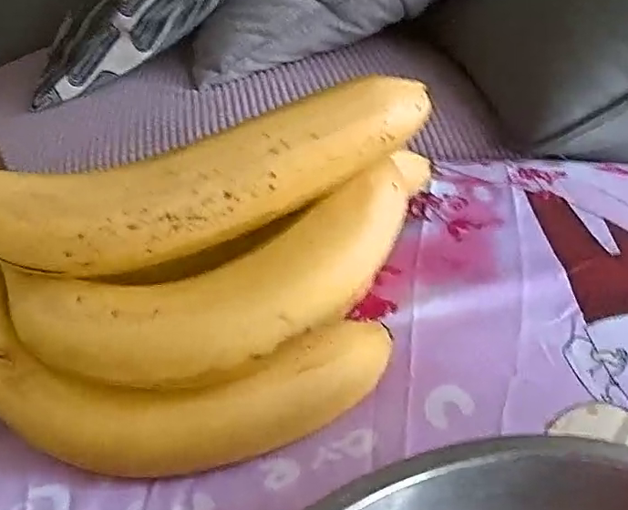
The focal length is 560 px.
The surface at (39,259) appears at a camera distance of 17 cm.
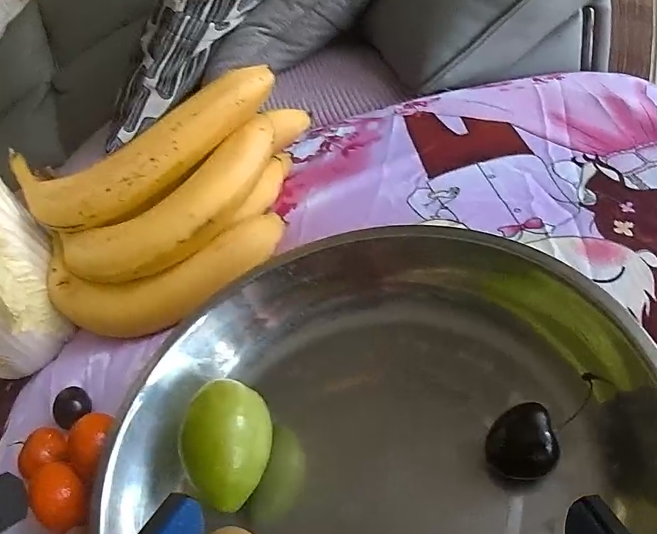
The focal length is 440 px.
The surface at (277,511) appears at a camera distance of 16 cm.
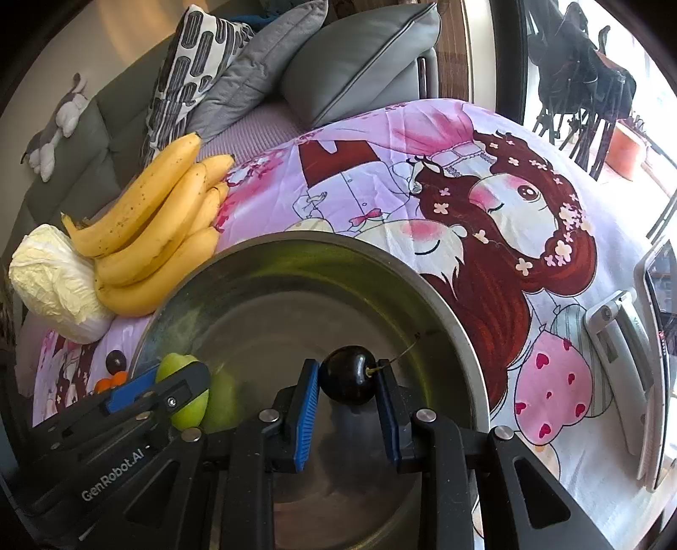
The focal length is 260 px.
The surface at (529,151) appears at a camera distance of 19 cm.
